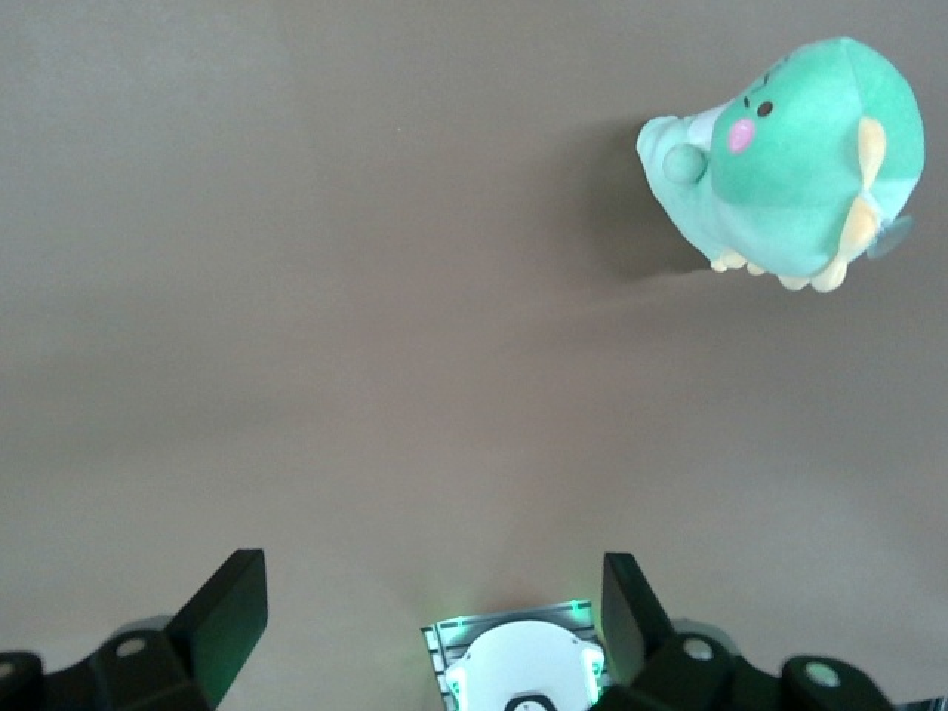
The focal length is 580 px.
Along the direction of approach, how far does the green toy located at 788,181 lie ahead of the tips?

roughly 153mm

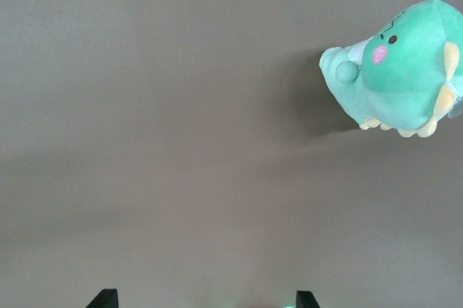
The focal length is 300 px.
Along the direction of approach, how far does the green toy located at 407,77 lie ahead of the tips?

roughly 150mm

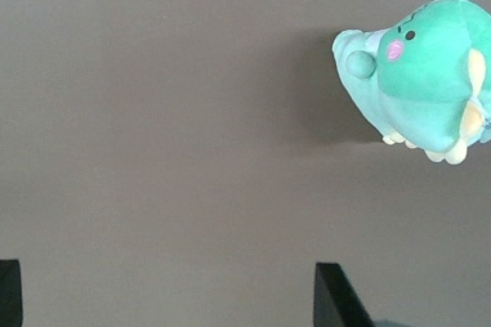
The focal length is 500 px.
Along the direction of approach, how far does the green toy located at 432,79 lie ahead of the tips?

roughly 221mm

